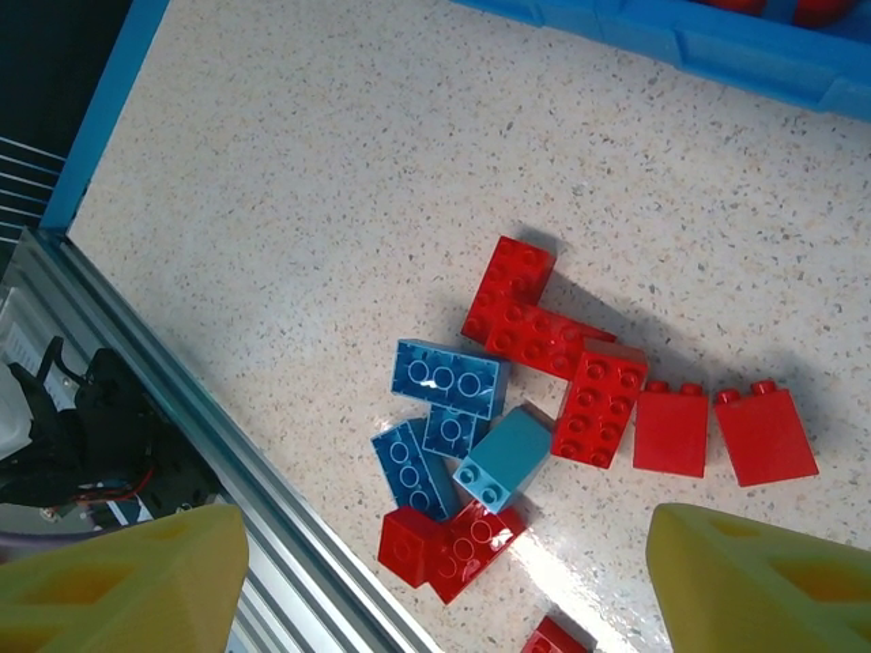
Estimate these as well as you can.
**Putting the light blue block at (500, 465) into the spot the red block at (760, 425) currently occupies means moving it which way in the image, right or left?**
Right.

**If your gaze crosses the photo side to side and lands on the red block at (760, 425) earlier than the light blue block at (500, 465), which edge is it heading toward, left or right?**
Left.

